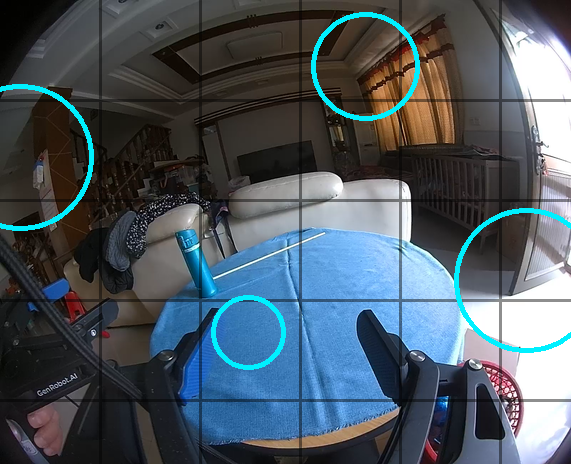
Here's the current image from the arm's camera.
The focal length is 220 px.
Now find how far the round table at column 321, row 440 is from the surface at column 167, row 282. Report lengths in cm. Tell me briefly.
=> Looks like 119 cm.
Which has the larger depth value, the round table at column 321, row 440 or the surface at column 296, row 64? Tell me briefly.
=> the surface at column 296, row 64
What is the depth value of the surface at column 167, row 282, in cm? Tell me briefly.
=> Somewhere near 115 cm.
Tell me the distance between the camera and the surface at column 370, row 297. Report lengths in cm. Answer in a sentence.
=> It's about 55 cm away.
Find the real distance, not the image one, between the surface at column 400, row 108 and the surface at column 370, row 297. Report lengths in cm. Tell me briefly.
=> Approximately 391 cm.
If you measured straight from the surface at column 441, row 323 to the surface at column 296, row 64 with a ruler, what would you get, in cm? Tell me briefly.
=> ~480 cm
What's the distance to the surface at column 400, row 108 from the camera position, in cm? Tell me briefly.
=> Depth: 287 cm.
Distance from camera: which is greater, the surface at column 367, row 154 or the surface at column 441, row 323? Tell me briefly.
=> The surface at column 367, row 154.
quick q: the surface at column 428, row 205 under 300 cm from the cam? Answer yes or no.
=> Yes
